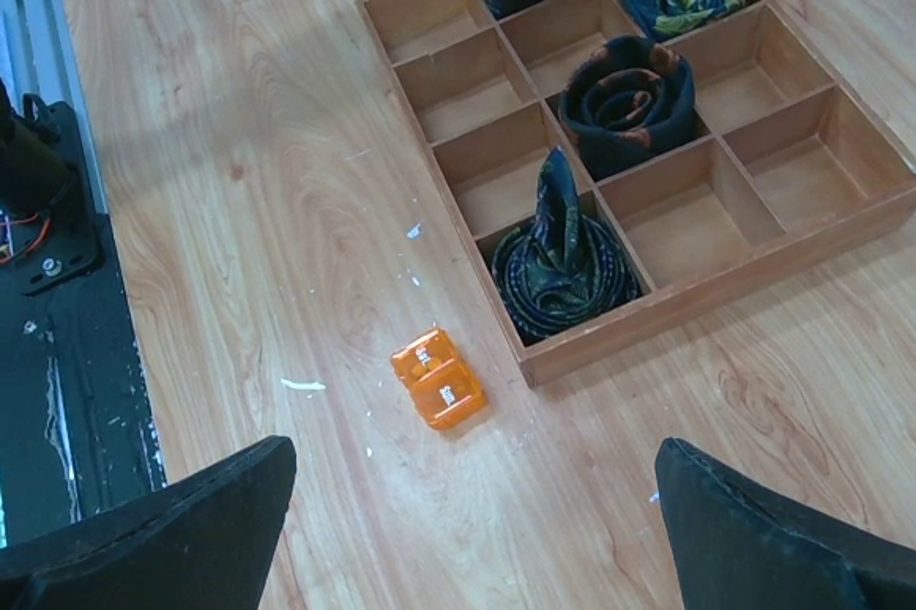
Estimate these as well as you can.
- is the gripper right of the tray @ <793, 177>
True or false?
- false
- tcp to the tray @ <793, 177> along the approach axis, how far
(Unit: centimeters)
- 28.5 cm
